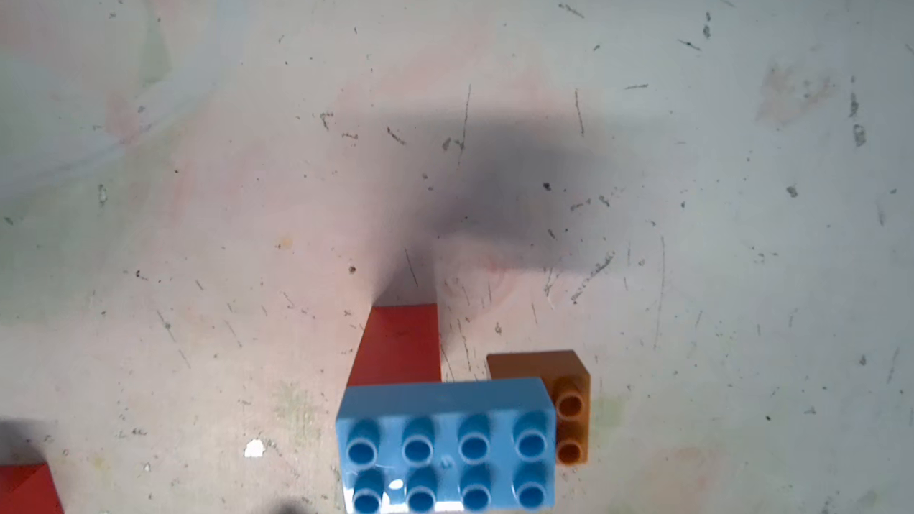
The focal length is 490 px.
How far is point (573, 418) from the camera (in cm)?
15.9
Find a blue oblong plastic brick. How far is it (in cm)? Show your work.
Pixel: (501, 413)
Edge pixels: (339, 451), (554, 443)
Apparent size = √((554 − 339)² + (451 − 443)²) = 215 px
Actual size ≈ 6.1 cm
Distance = focal length × actual size ÷ apparent size = 490 × 6.1 ÷ 215 = 13.9 cm
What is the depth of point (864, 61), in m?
0.20
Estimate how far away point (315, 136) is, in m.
0.22
